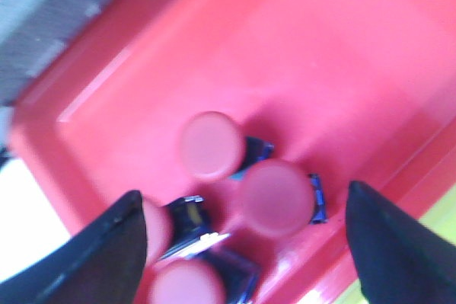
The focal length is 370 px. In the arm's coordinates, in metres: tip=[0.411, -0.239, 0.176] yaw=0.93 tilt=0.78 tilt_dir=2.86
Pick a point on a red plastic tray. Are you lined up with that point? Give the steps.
Red plastic tray: at (339, 48)
Where the gripper would land if it went straight down: (291, 225)
Offset right in the picture ≈ 0.028 m
Offset up in the picture ≈ 0.123 m
Picture right, in the arm's axes = (cos(yaw), sin(yaw)) = (cos(0.93), sin(0.93)) = (0.598, 0.802)
Picture up, in the arm's axes = (-sin(yaw), cos(yaw)) = (-0.802, 0.598)
Move = offset right · picture right + offset up · picture up = 0.028 · (0.598, 0.802) + 0.123 · (-0.802, 0.598) = (-0.082, 0.096) m
New position = tip + move = (0.411, -0.239) + (-0.082, 0.096) = (0.329, -0.143) m
Length of the move = √((-0.082)² + 0.096²) = 0.126 m
Lined up (within 0.02 m)? 0.126 ≥ 0.02, so no
